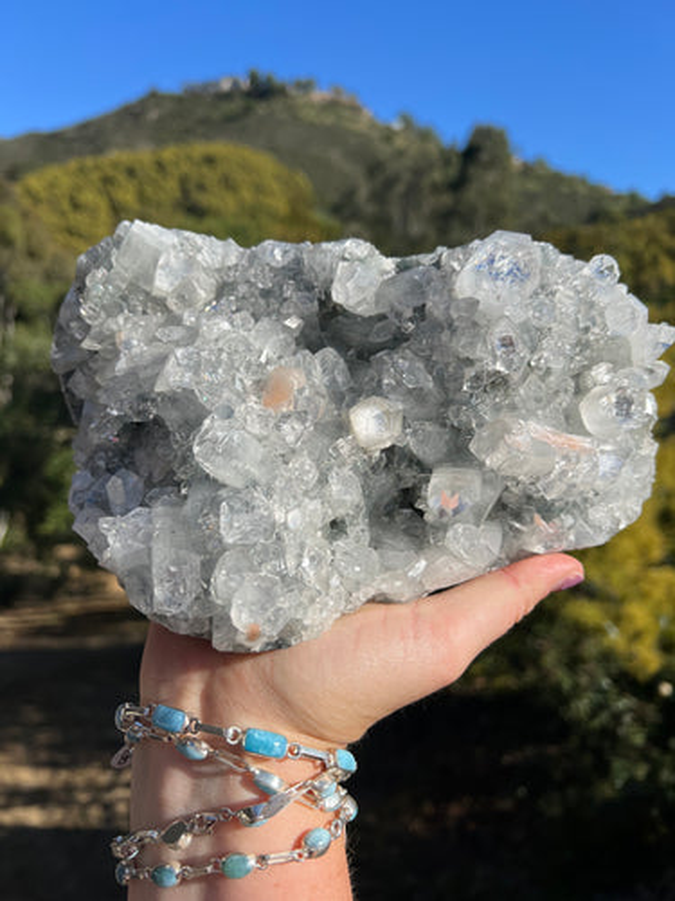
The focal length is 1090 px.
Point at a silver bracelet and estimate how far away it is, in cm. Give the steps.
Pixel: (247, 815)
Edges: (112, 764), (353, 799)
Span in the image = sqrt((353 - 112)**2 + (799 - 764)**2) = 244 px
Real span ~ 6.5 cm
Depth = focal length * real span / span in the image = 1090 * 6.5 / 244 = 29.0 cm
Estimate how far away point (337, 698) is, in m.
0.300
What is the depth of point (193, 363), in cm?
31.0
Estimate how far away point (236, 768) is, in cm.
29.1
